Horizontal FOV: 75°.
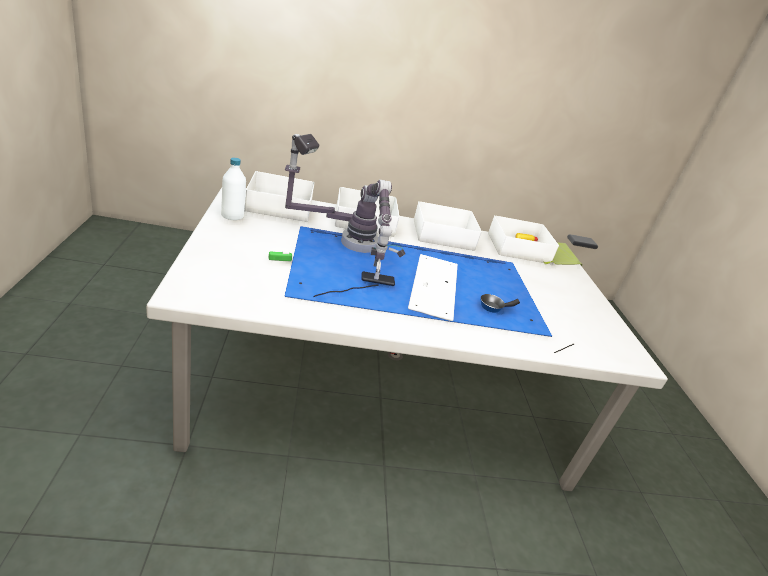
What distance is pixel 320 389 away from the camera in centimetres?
251.4

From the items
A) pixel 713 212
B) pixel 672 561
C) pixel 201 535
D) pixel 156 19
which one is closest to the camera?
pixel 201 535

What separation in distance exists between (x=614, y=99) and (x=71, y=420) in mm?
3500

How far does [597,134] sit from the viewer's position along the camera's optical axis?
334.4cm

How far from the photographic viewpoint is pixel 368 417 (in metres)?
2.42

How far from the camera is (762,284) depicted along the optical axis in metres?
2.75

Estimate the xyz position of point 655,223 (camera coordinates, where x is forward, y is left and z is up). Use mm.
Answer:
(3704, -2019, 480)

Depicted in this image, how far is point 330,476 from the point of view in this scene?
6.877 ft

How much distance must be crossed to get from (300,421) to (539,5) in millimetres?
2692

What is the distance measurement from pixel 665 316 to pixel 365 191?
2.49 meters

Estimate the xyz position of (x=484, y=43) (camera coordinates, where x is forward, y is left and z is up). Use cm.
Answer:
(301.7, -60.9, 148.1)

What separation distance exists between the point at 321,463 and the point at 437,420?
0.66 metres

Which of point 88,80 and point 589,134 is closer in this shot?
point 88,80

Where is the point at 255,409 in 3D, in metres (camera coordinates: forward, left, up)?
(2.316, 0.597, -0.565)

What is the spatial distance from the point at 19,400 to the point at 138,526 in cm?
82.8

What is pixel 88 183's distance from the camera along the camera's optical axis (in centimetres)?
334.9

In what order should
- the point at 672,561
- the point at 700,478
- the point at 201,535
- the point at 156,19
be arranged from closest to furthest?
the point at 201,535 → the point at 672,561 → the point at 700,478 → the point at 156,19

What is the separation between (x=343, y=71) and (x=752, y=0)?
8.099 feet

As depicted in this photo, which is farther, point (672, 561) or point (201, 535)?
point (672, 561)

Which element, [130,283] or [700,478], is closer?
[700,478]

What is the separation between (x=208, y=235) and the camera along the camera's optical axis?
209.2 centimetres

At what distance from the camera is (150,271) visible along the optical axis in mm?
3059

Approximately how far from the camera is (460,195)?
11.587 feet
